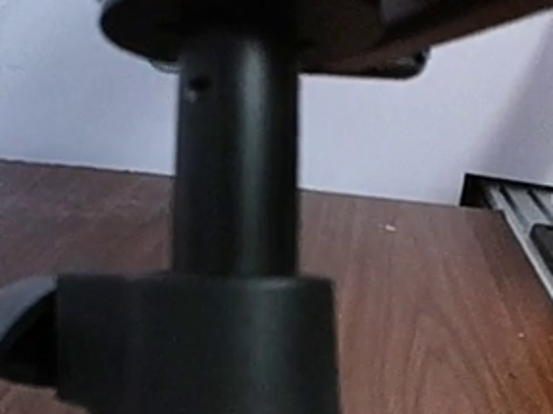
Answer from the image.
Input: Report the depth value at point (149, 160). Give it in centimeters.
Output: 63.2cm.
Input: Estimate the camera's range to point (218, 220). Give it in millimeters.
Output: 69mm.
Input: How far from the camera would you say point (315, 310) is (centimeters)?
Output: 6.7cm.
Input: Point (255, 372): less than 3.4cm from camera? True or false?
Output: False.
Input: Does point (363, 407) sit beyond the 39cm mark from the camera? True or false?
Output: False.
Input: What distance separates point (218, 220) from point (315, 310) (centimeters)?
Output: 1.4cm.
